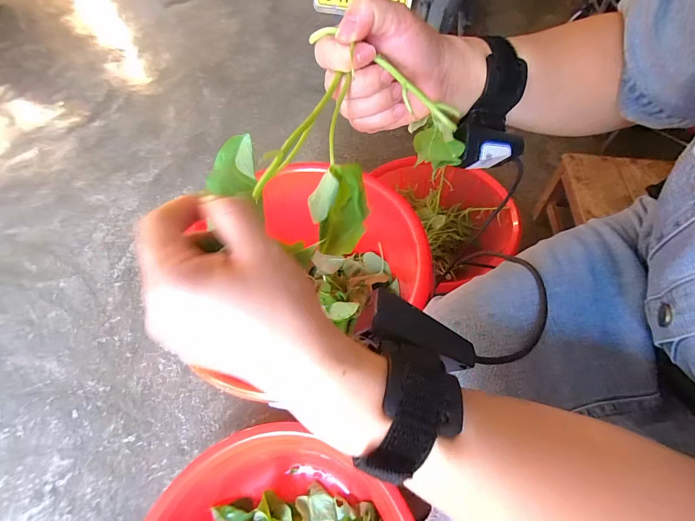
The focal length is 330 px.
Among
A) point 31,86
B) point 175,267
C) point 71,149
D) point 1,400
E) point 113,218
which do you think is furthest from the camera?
point 31,86

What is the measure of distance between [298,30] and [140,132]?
0.804m

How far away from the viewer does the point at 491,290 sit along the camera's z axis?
0.279 metres

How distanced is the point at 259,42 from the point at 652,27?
1.573 metres

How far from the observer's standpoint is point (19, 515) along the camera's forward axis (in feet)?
1.964

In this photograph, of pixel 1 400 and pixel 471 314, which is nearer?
pixel 471 314

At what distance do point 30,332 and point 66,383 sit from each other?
19.1 centimetres

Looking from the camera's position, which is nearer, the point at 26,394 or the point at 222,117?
the point at 26,394

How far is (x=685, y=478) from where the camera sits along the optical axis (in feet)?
0.475

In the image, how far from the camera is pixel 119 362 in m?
0.735

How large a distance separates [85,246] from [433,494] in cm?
109.0

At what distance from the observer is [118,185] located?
103.2 cm

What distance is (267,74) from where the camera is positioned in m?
1.289

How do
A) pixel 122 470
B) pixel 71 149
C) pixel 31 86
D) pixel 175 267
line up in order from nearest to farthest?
pixel 175 267
pixel 122 470
pixel 71 149
pixel 31 86

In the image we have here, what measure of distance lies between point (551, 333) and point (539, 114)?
7.49 inches

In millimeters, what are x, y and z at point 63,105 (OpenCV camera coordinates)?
(-1220, -667, 1429)

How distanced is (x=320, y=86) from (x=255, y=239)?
128.1cm

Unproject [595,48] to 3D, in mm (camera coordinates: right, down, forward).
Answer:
(209, -179, 281)

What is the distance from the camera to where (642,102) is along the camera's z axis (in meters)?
0.264

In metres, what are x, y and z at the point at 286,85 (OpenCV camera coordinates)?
(-0.228, -0.654, 1.246)

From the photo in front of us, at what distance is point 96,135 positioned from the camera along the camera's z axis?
1170mm

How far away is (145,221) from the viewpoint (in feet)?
0.504

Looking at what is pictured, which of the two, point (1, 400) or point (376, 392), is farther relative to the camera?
point (1, 400)
